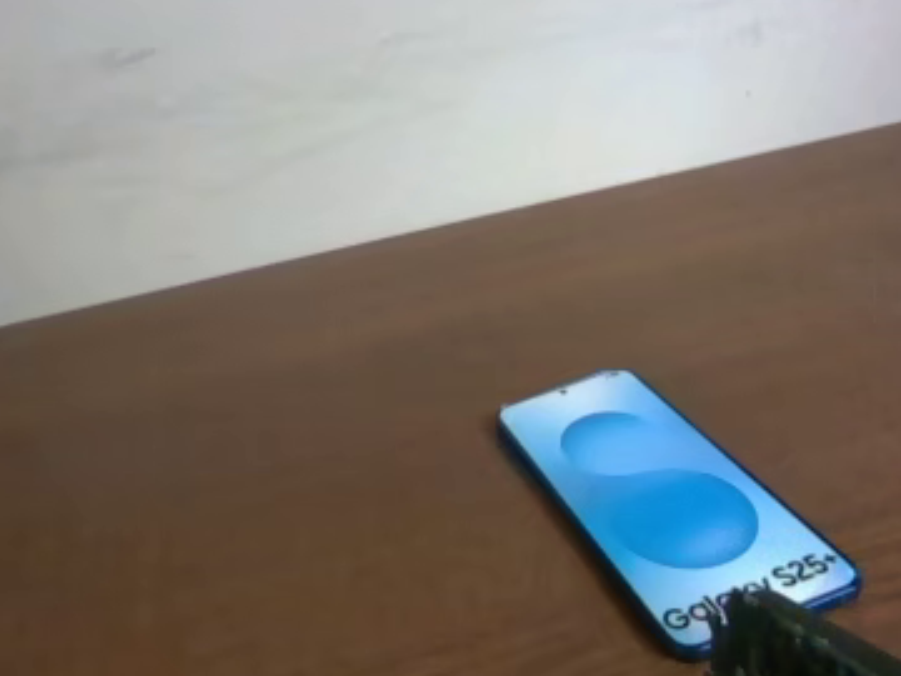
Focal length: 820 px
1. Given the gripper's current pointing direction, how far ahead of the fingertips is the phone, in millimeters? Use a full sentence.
The phone lies ahead of the gripper tips, along the gripper axis, by 175 mm.
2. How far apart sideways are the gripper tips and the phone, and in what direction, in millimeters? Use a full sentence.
The TCP must translate sideways to align with the phone, by 131 mm right.
